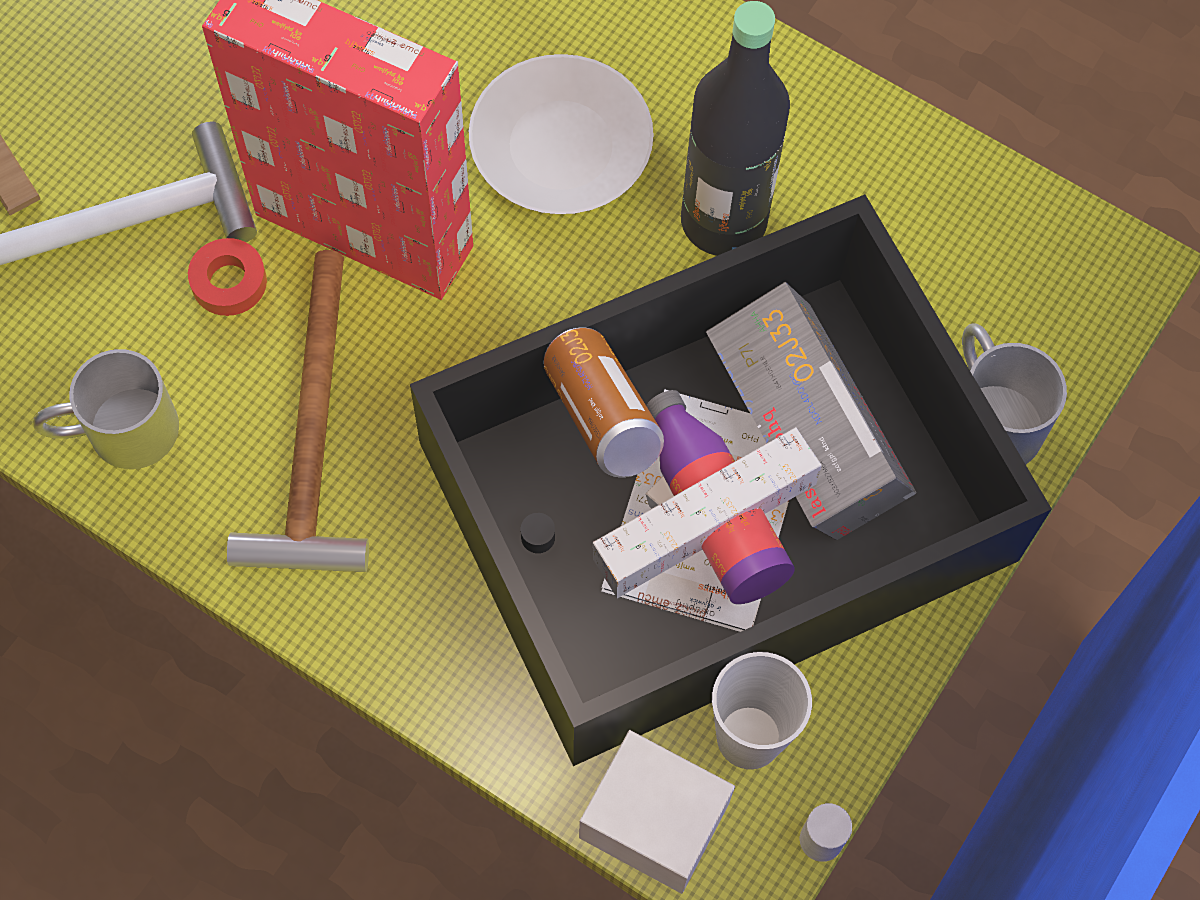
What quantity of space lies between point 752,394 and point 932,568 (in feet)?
0.674

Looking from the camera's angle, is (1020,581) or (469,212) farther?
(1020,581)

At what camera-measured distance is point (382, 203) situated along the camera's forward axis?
161.6cm

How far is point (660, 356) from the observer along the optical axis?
171.1 centimetres

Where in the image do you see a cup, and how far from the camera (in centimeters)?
(759, 708), 159.3 centimeters

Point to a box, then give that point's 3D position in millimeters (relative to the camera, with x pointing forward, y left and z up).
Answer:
(655, 811), at (1502, -41, -267)

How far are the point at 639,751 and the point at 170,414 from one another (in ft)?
1.551

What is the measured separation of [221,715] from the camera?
8.371 feet

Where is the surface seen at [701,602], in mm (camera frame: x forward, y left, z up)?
(1617, -81, -122)

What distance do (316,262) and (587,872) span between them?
1046 millimetres

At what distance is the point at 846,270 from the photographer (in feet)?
5.630

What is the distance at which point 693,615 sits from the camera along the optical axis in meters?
1.623

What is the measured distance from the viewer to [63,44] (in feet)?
5.976

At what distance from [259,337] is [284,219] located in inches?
4.18

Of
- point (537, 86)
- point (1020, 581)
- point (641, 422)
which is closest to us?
point (641, 422)

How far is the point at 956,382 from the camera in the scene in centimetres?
158.1

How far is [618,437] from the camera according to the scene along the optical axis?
4.881ft

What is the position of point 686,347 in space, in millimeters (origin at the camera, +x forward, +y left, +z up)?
(1715, -73, 87)

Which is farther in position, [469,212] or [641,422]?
[469,212]
